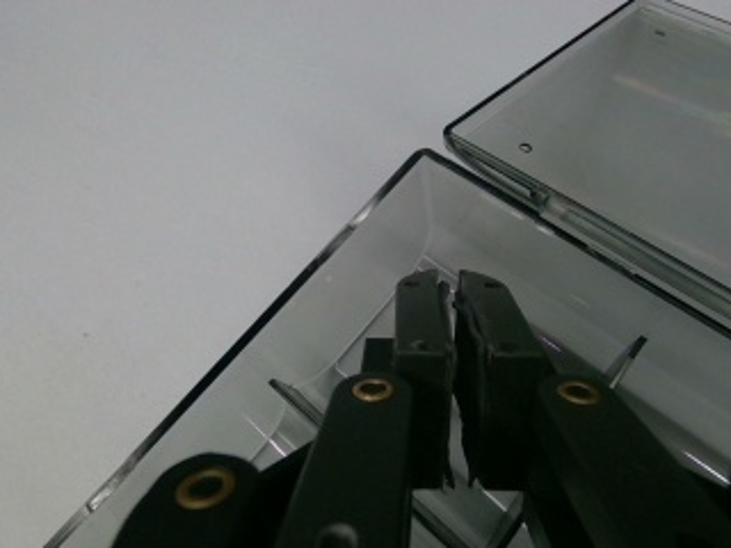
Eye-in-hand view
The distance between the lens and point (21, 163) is 20.0 centimetres.
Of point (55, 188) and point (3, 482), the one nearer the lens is point (3, 482).
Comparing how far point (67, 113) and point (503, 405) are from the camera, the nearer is point (503, 405).
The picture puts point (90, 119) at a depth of 20.2 centimetres.
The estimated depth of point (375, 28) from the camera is 19.3 centimetres.
